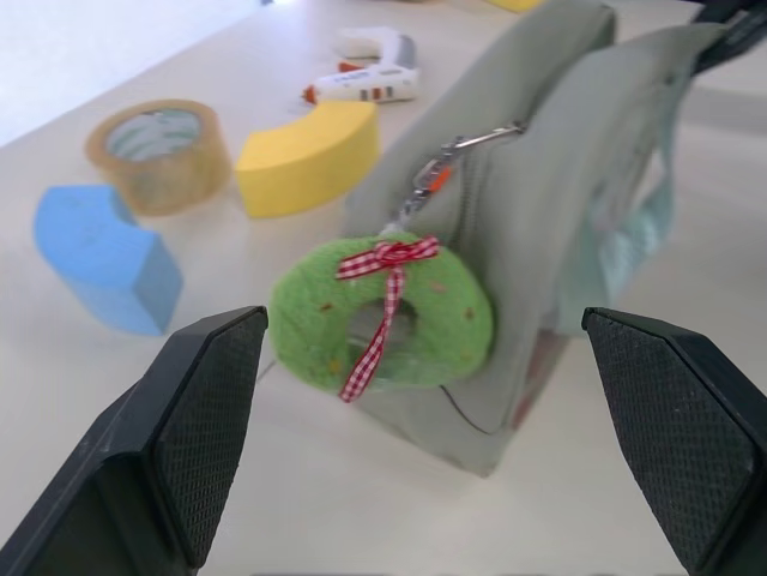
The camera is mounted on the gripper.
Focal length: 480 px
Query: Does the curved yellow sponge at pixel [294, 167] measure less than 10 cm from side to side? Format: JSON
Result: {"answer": true}
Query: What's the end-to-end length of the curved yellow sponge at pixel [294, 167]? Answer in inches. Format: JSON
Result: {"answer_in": 5}
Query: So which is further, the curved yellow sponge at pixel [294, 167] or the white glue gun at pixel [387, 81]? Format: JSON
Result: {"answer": "white glue gun"}
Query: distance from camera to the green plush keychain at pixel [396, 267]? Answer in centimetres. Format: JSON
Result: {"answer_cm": 14}
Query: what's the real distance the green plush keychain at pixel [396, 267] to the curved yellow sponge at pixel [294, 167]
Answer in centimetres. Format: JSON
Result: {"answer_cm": 23}
